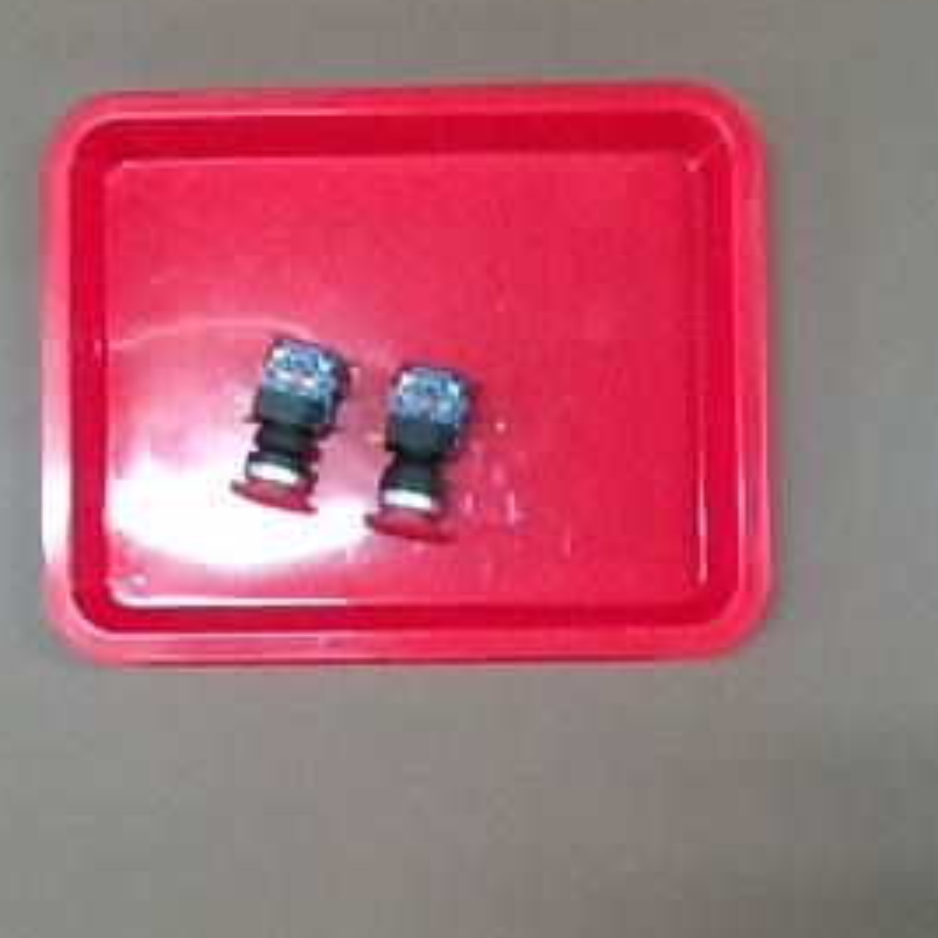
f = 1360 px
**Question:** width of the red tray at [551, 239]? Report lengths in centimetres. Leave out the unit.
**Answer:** 33.0

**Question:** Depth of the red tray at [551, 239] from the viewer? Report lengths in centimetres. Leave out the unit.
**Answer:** 65.1

